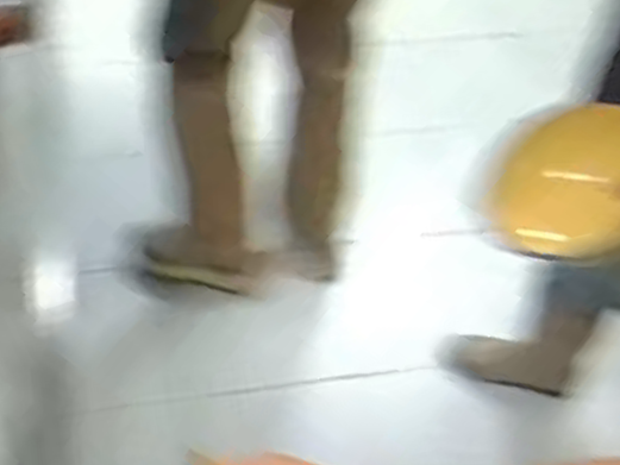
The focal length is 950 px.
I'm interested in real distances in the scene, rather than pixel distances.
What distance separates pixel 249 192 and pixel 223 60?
0.265m

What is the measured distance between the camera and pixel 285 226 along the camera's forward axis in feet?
5.773

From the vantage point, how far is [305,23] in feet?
4.970

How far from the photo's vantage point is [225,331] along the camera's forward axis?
1.785 m

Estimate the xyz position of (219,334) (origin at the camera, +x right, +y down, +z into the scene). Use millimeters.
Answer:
(-170, 193, 1785)

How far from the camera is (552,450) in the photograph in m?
1.672

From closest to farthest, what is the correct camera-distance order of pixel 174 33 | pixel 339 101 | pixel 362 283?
pixel 174 33 < pixel 339 101 < pixel 362 283

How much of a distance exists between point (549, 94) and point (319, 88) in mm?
865

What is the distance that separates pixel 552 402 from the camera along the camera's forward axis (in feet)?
5.536

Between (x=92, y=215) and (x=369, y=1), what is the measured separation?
3.325ft

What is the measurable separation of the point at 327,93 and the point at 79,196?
1.616 ft

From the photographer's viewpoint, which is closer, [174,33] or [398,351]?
[174,33]

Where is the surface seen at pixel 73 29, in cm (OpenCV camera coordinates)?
(-56.0, -48.1, 223.7)

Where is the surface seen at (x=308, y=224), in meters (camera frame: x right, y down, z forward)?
(-0.002, -0.016, 1.770)

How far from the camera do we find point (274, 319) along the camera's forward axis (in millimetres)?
1810

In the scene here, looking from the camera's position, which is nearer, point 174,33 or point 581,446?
point 174,33

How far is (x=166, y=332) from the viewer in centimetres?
174.4

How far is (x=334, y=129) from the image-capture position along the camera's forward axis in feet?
5.552

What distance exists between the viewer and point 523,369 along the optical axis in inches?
66.77

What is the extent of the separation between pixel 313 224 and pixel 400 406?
1.209ft

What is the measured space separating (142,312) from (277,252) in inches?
10.74

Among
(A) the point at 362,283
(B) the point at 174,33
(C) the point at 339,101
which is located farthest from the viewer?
(A) the point at 362,283
